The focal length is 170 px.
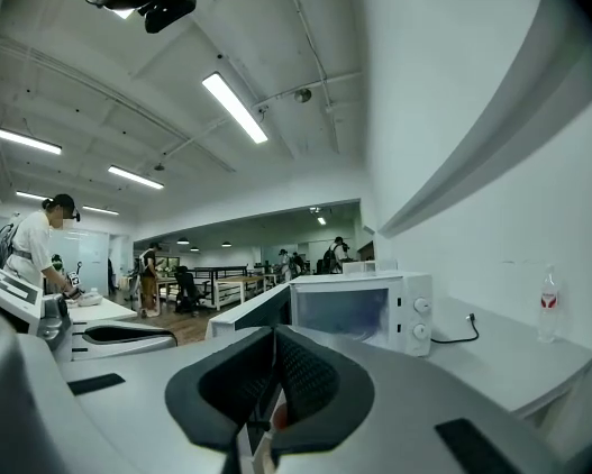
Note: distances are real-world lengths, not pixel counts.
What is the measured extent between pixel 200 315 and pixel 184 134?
3496 millimetres

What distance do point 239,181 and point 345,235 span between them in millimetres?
3065

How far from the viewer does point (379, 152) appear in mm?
1790

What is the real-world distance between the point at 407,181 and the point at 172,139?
3784 millimetres

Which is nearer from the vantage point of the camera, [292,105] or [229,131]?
[292,105]

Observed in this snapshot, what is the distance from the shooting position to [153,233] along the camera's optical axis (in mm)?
4385

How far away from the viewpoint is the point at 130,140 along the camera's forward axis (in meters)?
2.188

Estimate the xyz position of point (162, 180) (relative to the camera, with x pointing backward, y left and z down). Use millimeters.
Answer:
(-3685, 3574, -1585)

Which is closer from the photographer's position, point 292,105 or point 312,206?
point 292,105

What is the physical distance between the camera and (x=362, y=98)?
178.3 centimetres

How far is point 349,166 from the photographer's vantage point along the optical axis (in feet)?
9.697

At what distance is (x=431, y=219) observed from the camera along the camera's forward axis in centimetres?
116.0

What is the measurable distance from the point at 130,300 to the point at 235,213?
4084mm

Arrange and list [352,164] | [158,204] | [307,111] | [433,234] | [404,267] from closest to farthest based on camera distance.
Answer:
[433,234], [404,267], [307,111], [352,164], [158,204]

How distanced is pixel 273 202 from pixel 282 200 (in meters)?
0.192

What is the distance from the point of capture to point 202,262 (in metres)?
4.747

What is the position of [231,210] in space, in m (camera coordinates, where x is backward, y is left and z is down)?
(-3.599, 1.418, -0.598)

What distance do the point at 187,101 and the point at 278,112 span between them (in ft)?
4.376

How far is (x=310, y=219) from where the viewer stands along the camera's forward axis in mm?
4855

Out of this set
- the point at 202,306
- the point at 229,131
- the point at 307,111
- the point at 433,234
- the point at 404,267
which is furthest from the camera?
the point at 202,306

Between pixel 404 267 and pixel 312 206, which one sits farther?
pixel 312 206

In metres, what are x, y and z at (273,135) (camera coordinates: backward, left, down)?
(-2.661, 0.354, -1.746)

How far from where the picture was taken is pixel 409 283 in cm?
41.5
